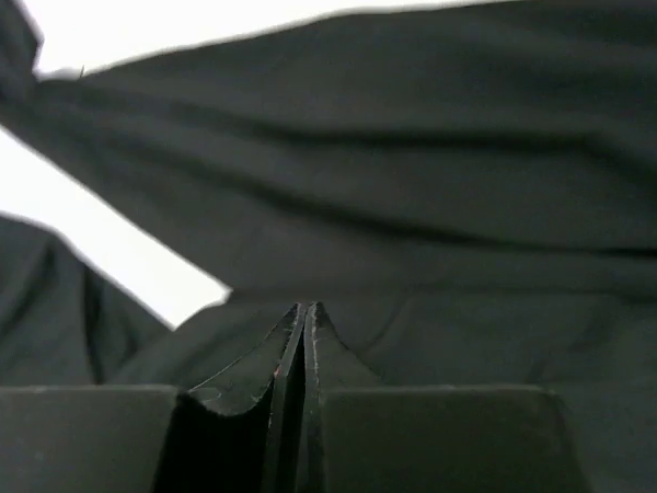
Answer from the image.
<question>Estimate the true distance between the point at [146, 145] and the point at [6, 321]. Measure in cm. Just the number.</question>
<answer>21.0</answer>
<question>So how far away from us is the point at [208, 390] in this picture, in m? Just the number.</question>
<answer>0.075</answer>
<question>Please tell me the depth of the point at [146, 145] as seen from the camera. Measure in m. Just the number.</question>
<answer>0.352</answer>
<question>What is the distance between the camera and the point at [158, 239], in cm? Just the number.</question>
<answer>33.7</answer>
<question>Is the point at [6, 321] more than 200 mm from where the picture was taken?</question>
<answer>yes</answer>
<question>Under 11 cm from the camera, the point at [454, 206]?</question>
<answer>no</answer>
